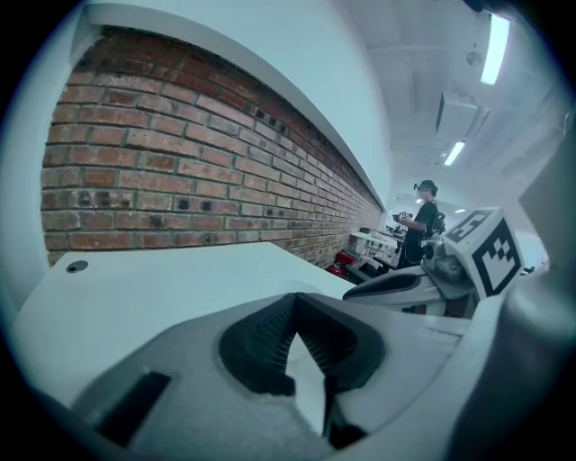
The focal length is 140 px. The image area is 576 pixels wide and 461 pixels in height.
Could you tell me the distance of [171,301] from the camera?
0.192 meters

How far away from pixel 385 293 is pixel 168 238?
0.547 meters

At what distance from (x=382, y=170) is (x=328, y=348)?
2.611m

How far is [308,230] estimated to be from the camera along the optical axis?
94.2cm

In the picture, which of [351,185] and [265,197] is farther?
[351,185]

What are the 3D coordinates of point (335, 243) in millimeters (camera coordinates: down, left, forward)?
(142, -480, 1405)

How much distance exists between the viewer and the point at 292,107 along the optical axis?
0.554 meters

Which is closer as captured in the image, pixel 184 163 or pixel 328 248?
pixel 184 163

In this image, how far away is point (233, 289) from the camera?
28.7 cm

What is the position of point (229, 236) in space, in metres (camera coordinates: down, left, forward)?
(0.024, 0.247, 0.521)

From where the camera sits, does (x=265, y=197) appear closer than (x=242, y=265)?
No

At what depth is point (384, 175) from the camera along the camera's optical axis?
2.181 m

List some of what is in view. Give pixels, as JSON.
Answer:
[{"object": "person", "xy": [423, 217]}]

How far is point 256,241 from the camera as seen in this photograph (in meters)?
0.629

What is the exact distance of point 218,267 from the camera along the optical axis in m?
0.353

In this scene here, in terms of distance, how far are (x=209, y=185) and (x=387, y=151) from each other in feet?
10.121

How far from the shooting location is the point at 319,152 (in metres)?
0.816

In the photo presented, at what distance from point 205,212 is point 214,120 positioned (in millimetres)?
323
